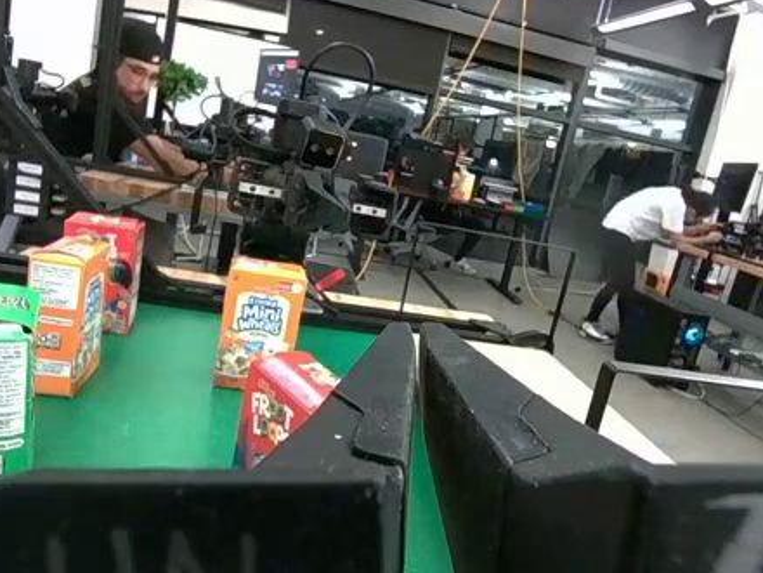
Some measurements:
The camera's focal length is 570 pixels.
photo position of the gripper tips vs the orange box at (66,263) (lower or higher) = lower
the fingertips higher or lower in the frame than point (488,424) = higher
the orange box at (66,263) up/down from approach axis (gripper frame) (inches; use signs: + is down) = 4.1
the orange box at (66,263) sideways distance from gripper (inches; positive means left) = 9.9
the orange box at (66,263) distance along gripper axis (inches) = 12.4
